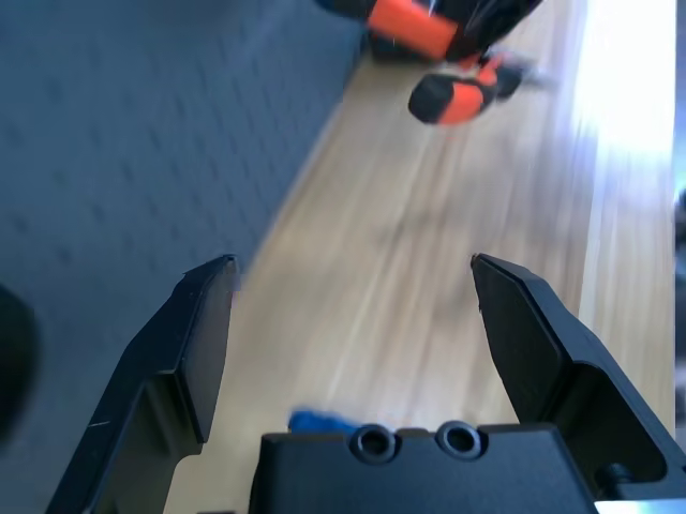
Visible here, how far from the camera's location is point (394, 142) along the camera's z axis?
1.280 feet

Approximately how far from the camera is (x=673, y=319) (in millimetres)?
263

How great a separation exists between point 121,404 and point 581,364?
0.277 feet

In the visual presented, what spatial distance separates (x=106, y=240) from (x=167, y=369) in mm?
150

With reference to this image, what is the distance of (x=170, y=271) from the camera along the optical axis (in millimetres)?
246

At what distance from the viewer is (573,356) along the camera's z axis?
8.2 cm

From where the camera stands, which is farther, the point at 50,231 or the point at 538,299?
the point at 50,231

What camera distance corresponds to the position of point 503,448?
0.198ft

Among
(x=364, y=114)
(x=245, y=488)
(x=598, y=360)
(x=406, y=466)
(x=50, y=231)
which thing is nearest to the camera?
(x=406, y=466)

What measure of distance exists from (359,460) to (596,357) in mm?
53

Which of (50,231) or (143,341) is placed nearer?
(143,341)

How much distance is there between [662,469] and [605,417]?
1.4 centimetres

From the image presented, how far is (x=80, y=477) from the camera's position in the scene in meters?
0.06

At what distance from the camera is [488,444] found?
61mm

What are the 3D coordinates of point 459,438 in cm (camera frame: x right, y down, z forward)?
(1.8, 2.7, 6.3)

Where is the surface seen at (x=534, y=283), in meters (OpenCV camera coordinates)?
(0.047, 0.006, 0.103)

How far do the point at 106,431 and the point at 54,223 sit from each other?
14.2 cm

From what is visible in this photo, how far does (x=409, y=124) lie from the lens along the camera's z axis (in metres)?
0.40

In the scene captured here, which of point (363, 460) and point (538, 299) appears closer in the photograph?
point (363, 460)

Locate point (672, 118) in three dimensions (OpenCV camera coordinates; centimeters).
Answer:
(27.5, -11.7, 34.7)

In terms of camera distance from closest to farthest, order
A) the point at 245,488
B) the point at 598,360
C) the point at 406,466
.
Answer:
the point at 406,466, the point at 598,360, the point at 245,488

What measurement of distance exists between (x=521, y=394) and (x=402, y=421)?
0.595ft

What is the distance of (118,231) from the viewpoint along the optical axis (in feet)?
0.68
